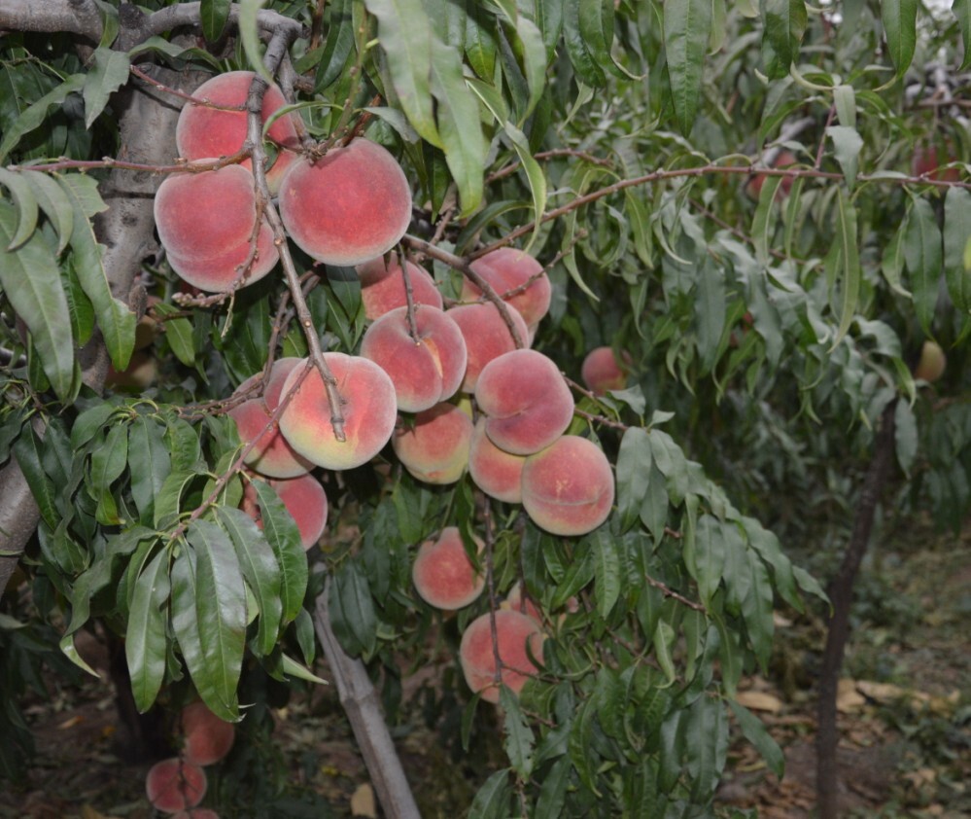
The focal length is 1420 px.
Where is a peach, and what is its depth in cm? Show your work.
Pixel: (346, 203)
Opposite edges: (283, 222), (409, 186)
Span in pixels = sqrt((409 - 283)^2 + (222 - 186)^2) = 131 px
True span: about 8.7 cm
Distance from the camera = focal length * true span / span in pixels = 1420 * 8.7 / 131 = 94.3 cm
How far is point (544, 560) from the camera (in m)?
1.297
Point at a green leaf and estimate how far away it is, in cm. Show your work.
Pixel: (219, 610)
Opposite edges: (207, 520), (232, 717)
Span in pixels = sqrt((232 - 207)^2 + (717 - 520)^2) = 199 px
True span: about 11.9 cm
Distance from the camera = focal length * true span / span in pixels = 1420 * 11.9 / 199 = 84.9 cm
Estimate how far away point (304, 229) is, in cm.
94.4
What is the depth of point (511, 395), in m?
1.174
